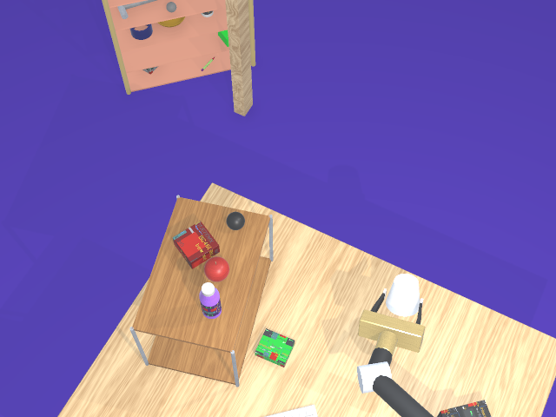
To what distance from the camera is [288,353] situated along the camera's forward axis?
2109mm

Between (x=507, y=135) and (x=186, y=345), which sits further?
(x=507, y=135)

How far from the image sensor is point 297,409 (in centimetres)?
204.7

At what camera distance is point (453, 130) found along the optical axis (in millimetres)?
3505

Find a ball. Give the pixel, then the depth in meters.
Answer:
(235, 221), 1.993 meters

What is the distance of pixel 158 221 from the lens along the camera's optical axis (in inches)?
129.14

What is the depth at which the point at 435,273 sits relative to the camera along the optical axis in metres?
3.16

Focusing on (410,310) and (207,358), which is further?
(207,358)

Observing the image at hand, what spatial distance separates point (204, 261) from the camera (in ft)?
6.51

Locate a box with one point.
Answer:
[274, 347]

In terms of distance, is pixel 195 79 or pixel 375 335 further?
pixel 195 79

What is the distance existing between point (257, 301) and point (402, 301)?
43.5 cm

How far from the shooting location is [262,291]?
2.22m

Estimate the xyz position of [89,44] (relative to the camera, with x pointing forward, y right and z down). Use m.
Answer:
(3.752, -0.892, -0.773)

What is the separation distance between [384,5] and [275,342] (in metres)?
2.27

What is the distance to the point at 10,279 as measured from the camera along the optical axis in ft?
10.33

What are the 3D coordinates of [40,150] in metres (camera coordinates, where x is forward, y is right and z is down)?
(3.454, -1.032, -0.251)

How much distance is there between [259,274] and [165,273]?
1.164 feet

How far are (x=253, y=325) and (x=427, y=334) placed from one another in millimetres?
476
